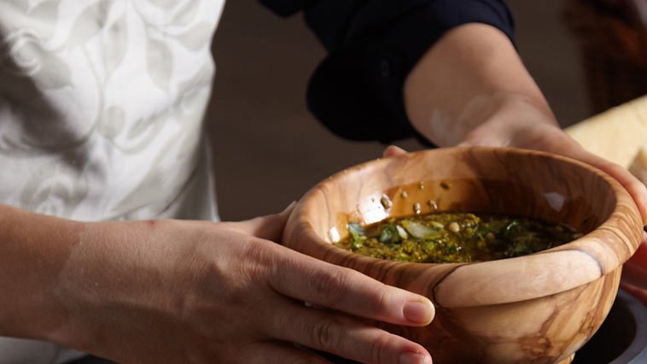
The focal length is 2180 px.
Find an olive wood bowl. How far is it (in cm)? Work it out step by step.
Pixel: (486, 294)
Edge pixels: (298, 202), (615, 291)
Size in pixels = sqrt((615 - 298)**2 + (291 - 202)**2) = 329 px
True size ~ 14.8 cm
Depth = focal length * true size / size in pixels = 2180 * 14.8 / 329 = 98.1 cm
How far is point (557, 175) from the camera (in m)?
1.030
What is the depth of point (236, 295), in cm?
98.1
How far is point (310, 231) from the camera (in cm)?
98.3
